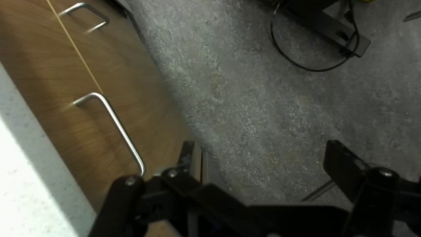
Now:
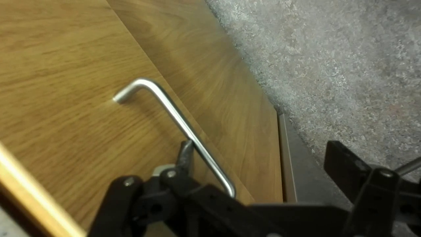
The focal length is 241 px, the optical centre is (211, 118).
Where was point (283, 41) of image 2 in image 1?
[209, 93]
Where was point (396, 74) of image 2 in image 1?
[289, 128]
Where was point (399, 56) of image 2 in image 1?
[290, 115]
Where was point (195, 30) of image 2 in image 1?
[139, 70]
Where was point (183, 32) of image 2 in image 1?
[129, 69]
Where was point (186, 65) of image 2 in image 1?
[130, 93]
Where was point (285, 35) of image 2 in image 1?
[211, 89]
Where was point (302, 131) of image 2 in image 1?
[222, 171]
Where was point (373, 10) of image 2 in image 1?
[273, 80]
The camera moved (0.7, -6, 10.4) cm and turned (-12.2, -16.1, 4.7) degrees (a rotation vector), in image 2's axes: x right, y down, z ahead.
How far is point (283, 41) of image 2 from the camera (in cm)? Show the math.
Match in image 1: (209, 93)
Lens distortion: small
Without the rotation = (209, 93) rotated by (12.2, 16.1, -4.7) degrees = (276, 34)
Disparity in x = 276 - 283 = -7 px, too small to triangulate
Estimated depth ≈ 79.5 cm
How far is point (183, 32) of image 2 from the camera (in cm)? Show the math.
Match in image 1: (129, 69)
Lens distortion: small
Without the rotation = (129, 69) rotated by (12.2, 16.1, -4.7) degrees = (191, 21)
Disparity in y = 21 - 32 = -11 px
Pixels from centre = 21 - 118 = -97 px
Depth = (focal length · move down - pixels from centre · move ahead) / disparity = (241 · (-6) - (-97) · 10.4) / (-11) = (-1446 - (-1008.8)) / (-11) = -437.2 / (-11) = 39.7 cm
